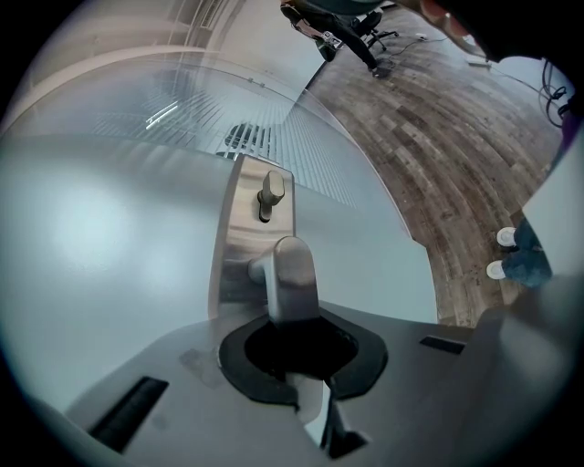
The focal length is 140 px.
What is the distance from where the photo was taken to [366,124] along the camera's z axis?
1.185 meters

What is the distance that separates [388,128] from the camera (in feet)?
3.151

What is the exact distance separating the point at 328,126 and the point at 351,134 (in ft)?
1.872

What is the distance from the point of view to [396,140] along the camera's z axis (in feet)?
2.951

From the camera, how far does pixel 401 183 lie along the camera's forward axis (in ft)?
2.840

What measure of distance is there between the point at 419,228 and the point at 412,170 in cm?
45.3

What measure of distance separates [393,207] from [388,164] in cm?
44.2

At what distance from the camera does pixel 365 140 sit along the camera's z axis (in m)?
1.190

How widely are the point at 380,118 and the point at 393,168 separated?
0.670 metres

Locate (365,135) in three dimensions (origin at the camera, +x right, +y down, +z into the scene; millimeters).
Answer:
(773, -1064, 1195)

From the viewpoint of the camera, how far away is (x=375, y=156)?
42.52 inches

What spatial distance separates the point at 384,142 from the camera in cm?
99.9

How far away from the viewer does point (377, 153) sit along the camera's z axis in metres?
1.067

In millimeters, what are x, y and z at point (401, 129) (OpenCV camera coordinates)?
(953, -927, 844)

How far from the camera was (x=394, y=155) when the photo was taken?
3.012ft

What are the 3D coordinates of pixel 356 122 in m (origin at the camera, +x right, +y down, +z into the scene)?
(0.758, -1.350, 1.310)
